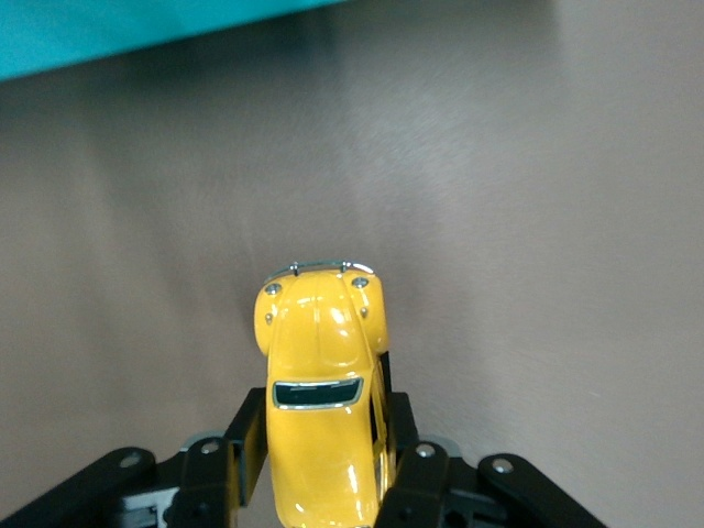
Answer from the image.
**What's the camera's distance to the car at (322, 397)?
1. 13.6 cm 2. 8.7 cm**
1. 13.6 cm

**In three-dimensional space, how far apart are point (523, 166) and the car at (322, 397)?
1. 22.8 cm 2. 3.7 cm 3. 12.4 cm 4. 6.8 cm**
3. 12.4 cm

**please estimate depth for point (30, 58)
1. 7.2 cm 2. 16.9 cm 3. 4.7 cm 4. 11.1 cm**
2. 16.9 cm

**what is distance of point (604, 154) to the camera
1. 17.6 cm 2. 158.1 cm 3. 76.0 cm 4. 36.6 cm**
1. 17.6 cm

**What is the direct line distance between point (386, 144) and point (674, 124)?
1. 5.2 cm 2. 3.4 cm 3. 7.8 cm 4. 11.8 cm**
4. 11.8 cm

